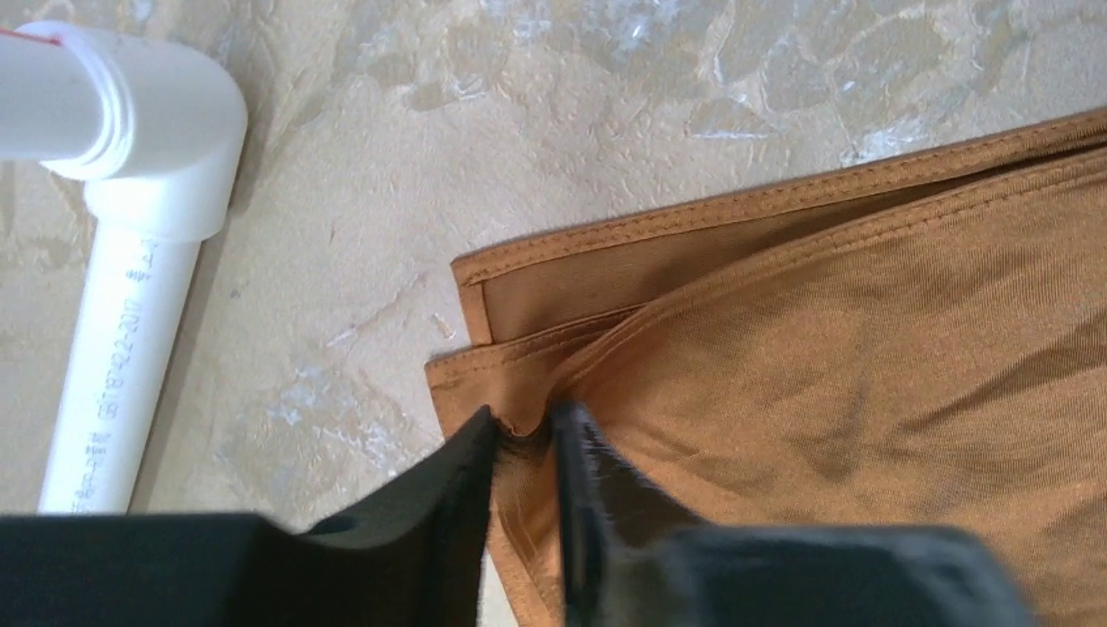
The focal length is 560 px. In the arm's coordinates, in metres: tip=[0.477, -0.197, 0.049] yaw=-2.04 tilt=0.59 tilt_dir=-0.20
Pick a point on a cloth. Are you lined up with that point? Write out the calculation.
Cloth: at (820, 338)
Going straight down, the gripper lands at: (551, 378)
Offset right in the picture: about 0.078 m
Offset up in the picture: about 0.016 m
Picture right, in the arm's axes = (cos(yaw), sin(yaw)) = (cos(-2.04), sin(-2.04)) = (-0.452, -0.892)
Picture up, in the arm's axes = (-sin(yaw), cos(yaw)) = (0.892, -0.452)
Move = offset right * picture right + offset up * picture up = 0.078 * (-0.452, -0.892) + 0.016 * (0.892, -0.452) = (-0.021, -0.077) m
Target = tip + move = (0.477, -0.197) + (-0.021, -0.077) = (0.456, -0.274) m
Length of the move = sqrt((-0.021)^2 + (-0.077)^2) = 0.080 m
Lined up (within 0.02 m)? 0.080 >= 0.02, so no
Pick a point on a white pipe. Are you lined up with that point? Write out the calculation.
White pipe: at (163, 107)
Going straight down, the gripper lands at: (551, 378)
Offset right in the picture: about -0.086 m
Offset up in the picture: about 0.076 m
Picture right, in the arm's axes = (cos(yaw), sin(yaw)) = (cos(-2.04), sin(-2.04)) = (-0.452, -0.892)
Picture up, in the arm's axes = (-sin(yaw), cos(yaw)) = (0.892, -0.452)
Move = offset right * picture right + offset up * picture up = -0.086 * (-0.452, -0.892) + 0.076 * (0.892, -0.452) = (0.107, 0.042) m
Target = tip + move = (0.477, -0.197) + (0.107, 0.042) = (0.584, -0.155) m
Length of the move = sqrt(0.107^2 + 0.042^2) = 0.115 m
Lined up (within 0.02 m)? 0.115 >= 0.02, so no
